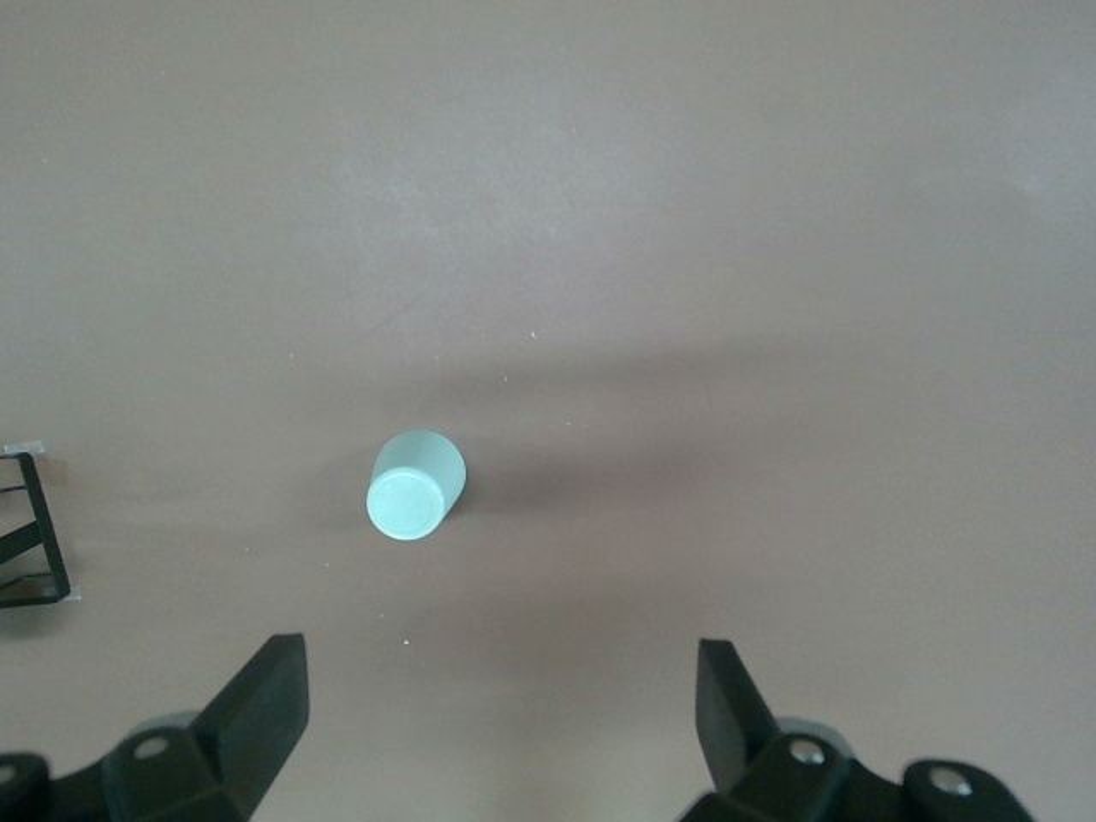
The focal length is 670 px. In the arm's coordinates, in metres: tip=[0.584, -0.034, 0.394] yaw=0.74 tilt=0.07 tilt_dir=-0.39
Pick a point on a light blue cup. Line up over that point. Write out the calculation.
Light blue cup: at (420, 471)
Where the gripper would land: (521, 402)
Offset right in the image ≈ -0.073 m
Offset up in the image ≈ -0.037 m
Image right, in the arm's axes = (cos(yaw), sin(yaw)) = (cos(0.74), sin(0.74)) = (0.738, 0.674)
Image up, in the arm's axes = (-sin(yaw), cos(yaw)) = (-0.674, 0.738)
Move = offset right · image right + offset up · image up = -0.073 · (0.738, 0.674) + (-0.037) · (-0.674, 0.738) = (-0.029, -0.077) m
New position = tip + move = (0.584, -0.034) + (-0.029, -0.077) = (0.555, -0.111) m
Distance to move = √((-0.029)² + (-0.077)²) = 0.082 m
Already lined up (within 0.02 m)? 0.082 ≥ 0.02, so no
